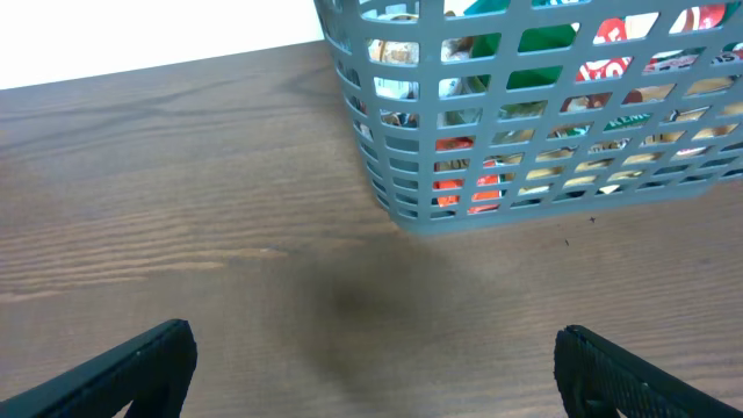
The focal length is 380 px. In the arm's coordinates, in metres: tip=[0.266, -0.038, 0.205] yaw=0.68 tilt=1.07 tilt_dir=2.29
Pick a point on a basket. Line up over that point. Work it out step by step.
Basket: at (558, 123)
Going straight down, the gripper lands: below the picture
Error right in the picture ≈ 0.106 m
Error up in the picture ≈ 0.143 m
Picture right, in the arm's axes = (cos(yaw), sin(yaw)) = (cos(0.68), sin(0.68)) = (0.778, 0.629)
Picture up, in the arm's axes = (-sin(yaw), cos(yaw)) = (-0.629, 0.778)
Move = error right × picture right + error up × picture up = 0.106 × (0.778, 0.629) + 0.143 × (-0.629, 0.778) = (-0.007, 0.178) m
Target = tip + move = (0.266, -0.038) + (-0.007, 0.178) = (0.259, 0.140) m
Distance to move = √((-0.007)² + 0.178²) = 0.178 m
Lined up already (within 0.02 m)? 0.178 ≥ 0.02, so no
